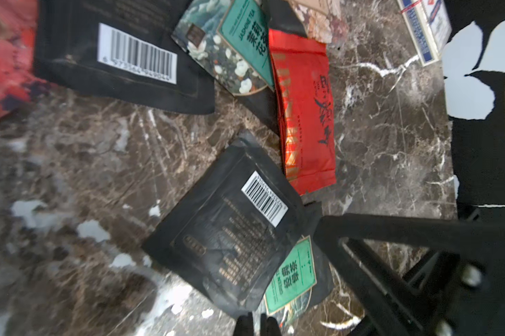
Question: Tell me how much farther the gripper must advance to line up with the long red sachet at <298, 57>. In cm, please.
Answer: Along where the gripper points, the separation between its tips and the long red sachet is 12.2cm.

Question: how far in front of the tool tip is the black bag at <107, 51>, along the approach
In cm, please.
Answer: Counting only the direction the gripper points, the black bag at <107, 51> is ahead of the jaw tips by 6.3cm.

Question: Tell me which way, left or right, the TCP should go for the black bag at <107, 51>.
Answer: Relative to my fingers, the black bag at <107, 51> is on my left.

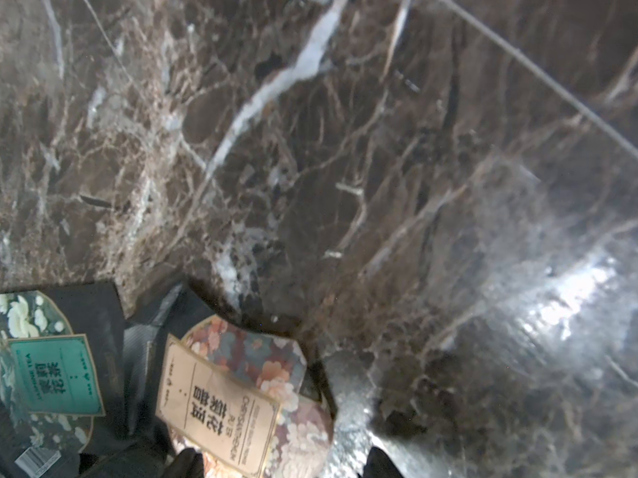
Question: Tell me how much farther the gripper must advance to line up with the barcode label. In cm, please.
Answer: Along where the gripper points, the separation between its tips and the barcode label is 5.4cm.

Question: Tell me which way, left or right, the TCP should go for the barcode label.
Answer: Relative to my fingers, the barcode label is on my left.

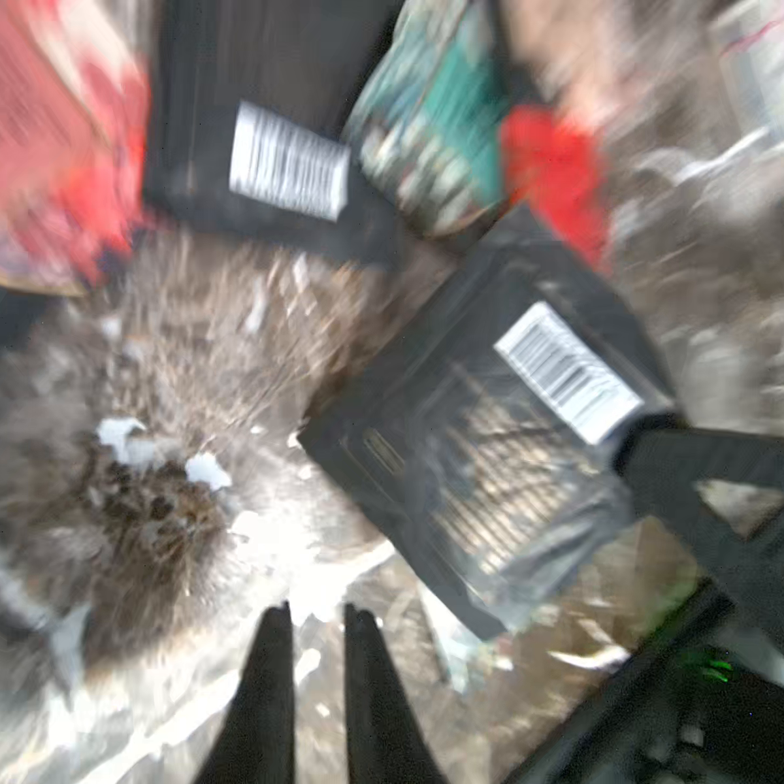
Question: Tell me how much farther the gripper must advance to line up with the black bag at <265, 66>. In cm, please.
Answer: Along where the gripper points, the separation between its tips and the black bag at <265, 66> is 8.1cm.

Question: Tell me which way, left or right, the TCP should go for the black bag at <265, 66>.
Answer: Relative to my fingers, the black bag at <265, 66> is on my left.

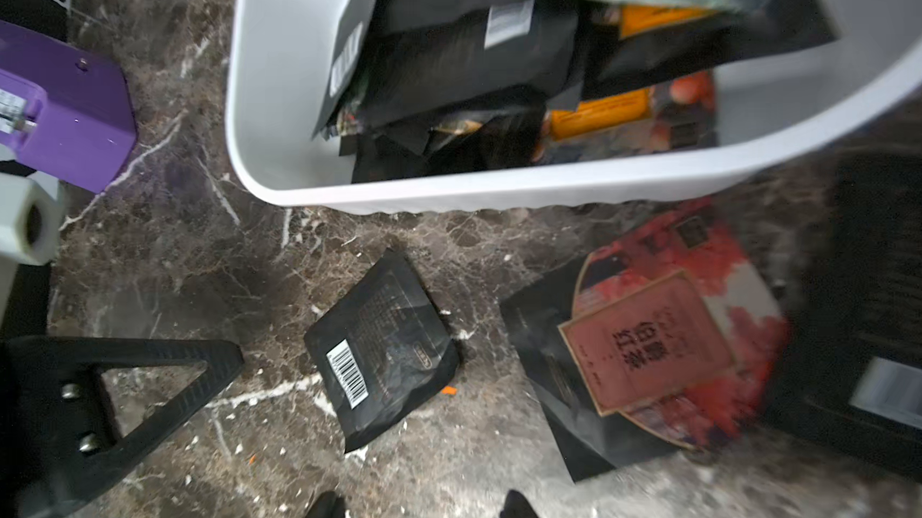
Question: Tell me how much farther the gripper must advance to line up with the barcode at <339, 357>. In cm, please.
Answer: Along where the gripper points, the separation between its tips and the barcode at <339, 357> is 12.0cm.

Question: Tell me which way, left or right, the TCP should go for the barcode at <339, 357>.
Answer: Relative to my fingers, the barcode at <339, 357> is on my left.

